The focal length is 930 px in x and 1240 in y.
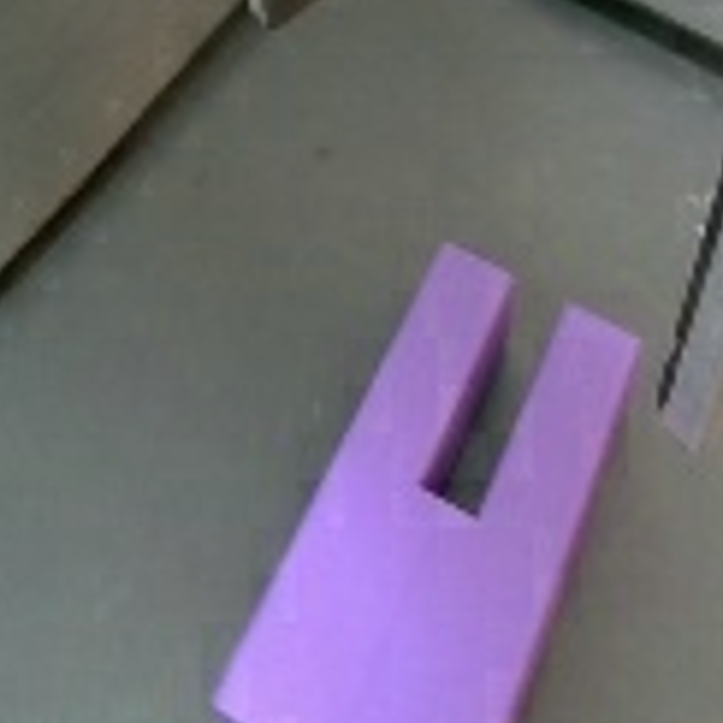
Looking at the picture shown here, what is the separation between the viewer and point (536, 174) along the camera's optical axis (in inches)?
10.50

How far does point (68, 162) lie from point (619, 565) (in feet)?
0.548

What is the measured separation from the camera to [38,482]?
22.7 cm

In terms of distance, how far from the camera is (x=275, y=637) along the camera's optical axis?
0.605 feet

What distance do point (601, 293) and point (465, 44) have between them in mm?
85

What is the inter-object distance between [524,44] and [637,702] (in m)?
0.164

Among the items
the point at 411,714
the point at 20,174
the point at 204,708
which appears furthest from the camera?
the point at 20,174

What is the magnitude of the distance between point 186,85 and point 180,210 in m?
0.040

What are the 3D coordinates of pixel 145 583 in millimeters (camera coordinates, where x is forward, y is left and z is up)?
(214, 49, -38)

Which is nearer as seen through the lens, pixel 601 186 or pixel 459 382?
pixel 459 382

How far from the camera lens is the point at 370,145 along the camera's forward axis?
10.83 inches

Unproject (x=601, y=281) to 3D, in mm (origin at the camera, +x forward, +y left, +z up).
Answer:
(247, -65, 16)

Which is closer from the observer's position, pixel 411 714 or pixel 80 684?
pixel 411 714

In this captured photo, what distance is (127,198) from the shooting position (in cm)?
26.9

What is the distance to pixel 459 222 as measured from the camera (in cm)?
25.9

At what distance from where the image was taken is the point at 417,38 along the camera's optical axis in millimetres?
297

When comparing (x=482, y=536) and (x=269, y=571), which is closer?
(x=482, y=536)

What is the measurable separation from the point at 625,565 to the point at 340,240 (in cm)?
10.2

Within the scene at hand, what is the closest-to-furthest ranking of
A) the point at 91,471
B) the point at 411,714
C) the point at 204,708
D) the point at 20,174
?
the point at 411,714
the point at 204,708
the point at 91,471
the point at 20,174

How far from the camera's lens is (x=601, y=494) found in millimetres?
218

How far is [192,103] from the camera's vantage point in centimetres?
28.6

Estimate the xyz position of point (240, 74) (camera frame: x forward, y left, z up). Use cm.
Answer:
(29.2, 3.7, 6.7)

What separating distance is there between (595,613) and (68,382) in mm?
137
